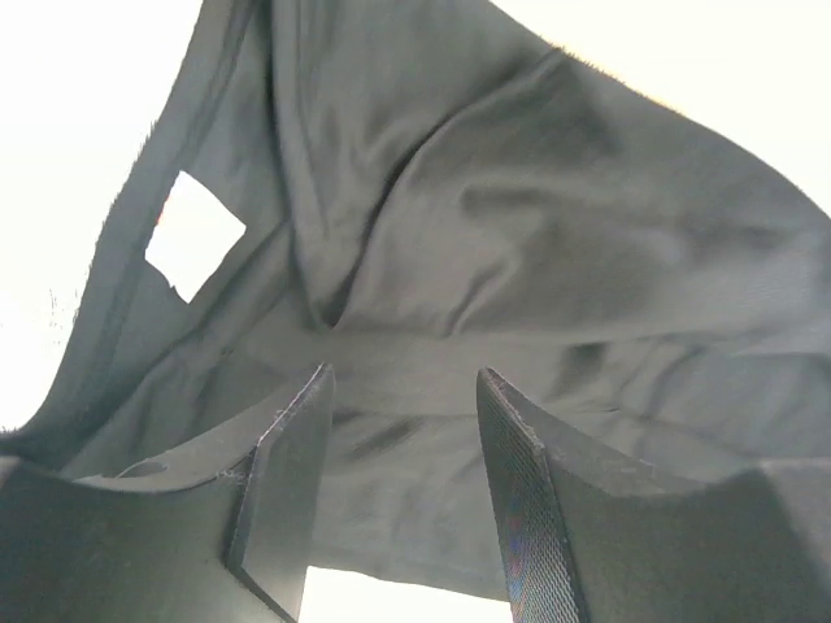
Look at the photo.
The gap between the jaw tips and the black cloth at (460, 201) is about 72mm.
